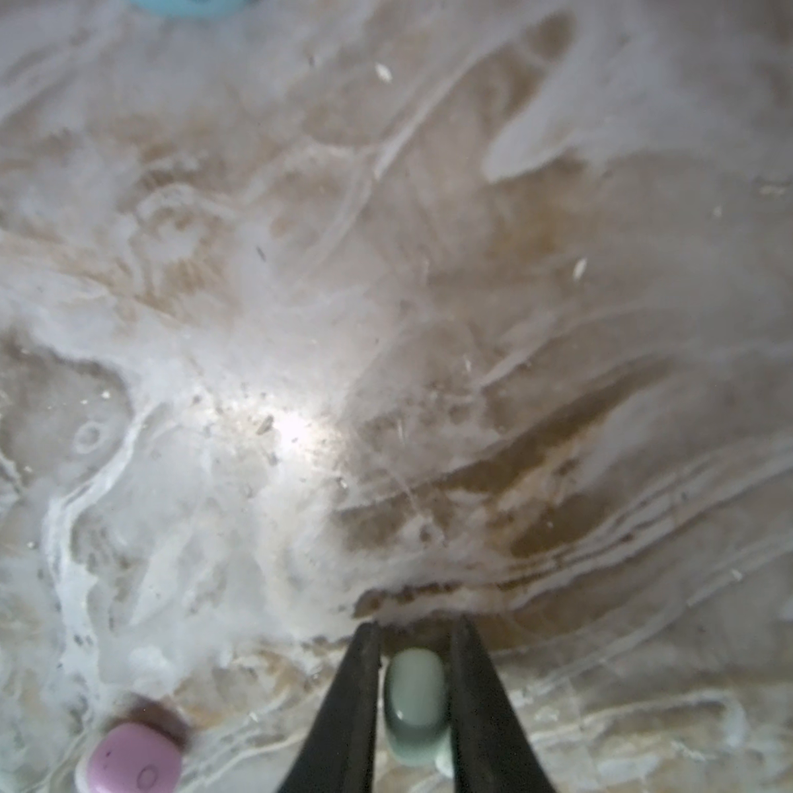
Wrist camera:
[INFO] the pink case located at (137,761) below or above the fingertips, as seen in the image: below
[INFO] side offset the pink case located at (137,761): 0.068 m left
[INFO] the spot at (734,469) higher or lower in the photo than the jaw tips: higher
